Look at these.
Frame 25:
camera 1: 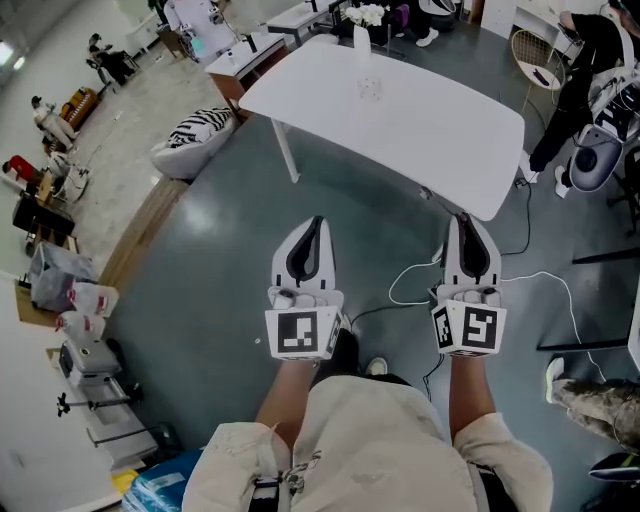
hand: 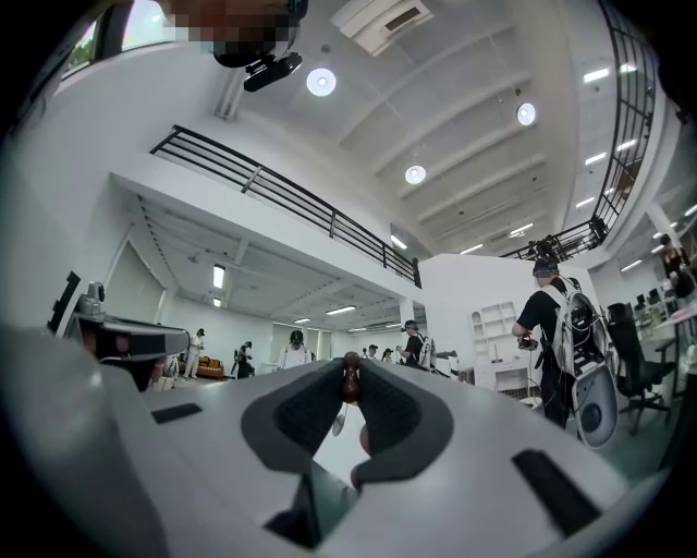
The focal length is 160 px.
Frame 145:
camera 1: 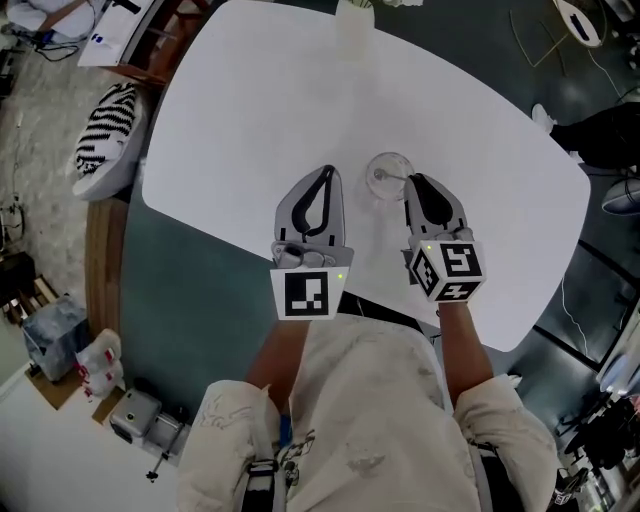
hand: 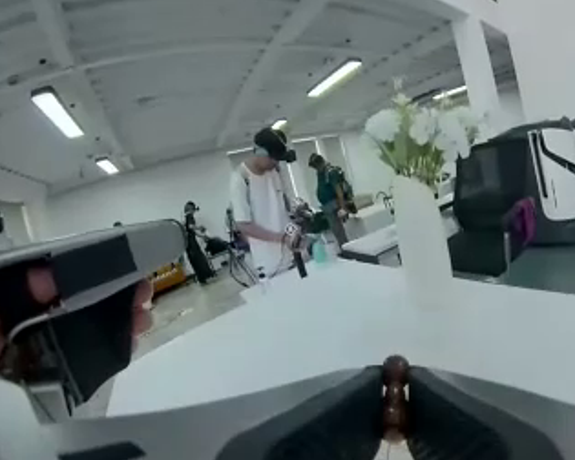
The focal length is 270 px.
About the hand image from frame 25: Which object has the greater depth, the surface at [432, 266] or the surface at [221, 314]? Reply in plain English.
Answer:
As for the surface at [432, 266] and the surface at [221, 314], the farther away is the surface at [221, 314].
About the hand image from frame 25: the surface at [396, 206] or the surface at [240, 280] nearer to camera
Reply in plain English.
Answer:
Of the surface at [396, 206] and the surface at [240, 280], the shallower in depth is the surface at [240, 280].
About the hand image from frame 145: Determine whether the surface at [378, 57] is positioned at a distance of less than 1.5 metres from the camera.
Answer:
no
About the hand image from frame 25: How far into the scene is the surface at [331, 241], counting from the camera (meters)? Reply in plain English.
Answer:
The surface at [331, 241] sits 2.69 metres from the camera.
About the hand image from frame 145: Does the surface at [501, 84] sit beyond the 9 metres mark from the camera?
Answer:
no
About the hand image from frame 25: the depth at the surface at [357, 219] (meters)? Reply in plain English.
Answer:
The range from the camera to the surface at [357, 219] is 4.07 metres.
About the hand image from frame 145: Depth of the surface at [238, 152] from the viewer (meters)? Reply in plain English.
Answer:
The scene depth at the surface at [238, 152] is 7.27 metres.
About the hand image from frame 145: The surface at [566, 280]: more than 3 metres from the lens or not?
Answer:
no
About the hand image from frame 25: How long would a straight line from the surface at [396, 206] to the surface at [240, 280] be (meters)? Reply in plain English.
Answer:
Straight-line distance, the surface at [396, 206] to the surface at [240, 280]: 5.56 metres.
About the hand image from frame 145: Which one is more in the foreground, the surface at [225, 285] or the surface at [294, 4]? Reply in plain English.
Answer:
Weighing the surface at [225, 285] against the surface at [294, 4] for camera distance, the nearer is the surface at [294, 4].
